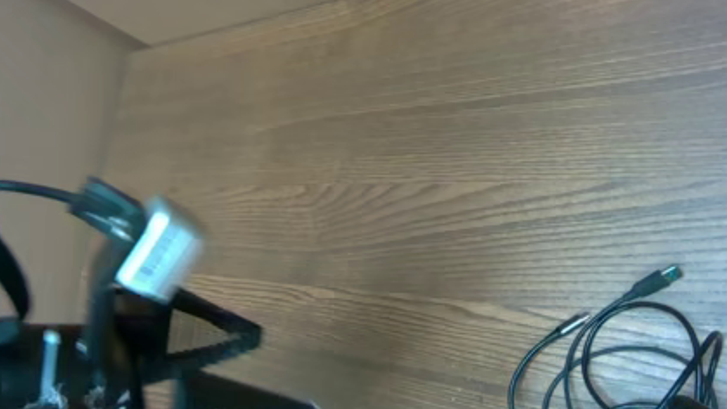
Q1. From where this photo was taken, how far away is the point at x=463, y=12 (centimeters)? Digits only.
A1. 63.3

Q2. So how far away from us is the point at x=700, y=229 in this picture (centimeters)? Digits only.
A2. 44.9

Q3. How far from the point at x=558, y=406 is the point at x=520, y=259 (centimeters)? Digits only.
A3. 13.5

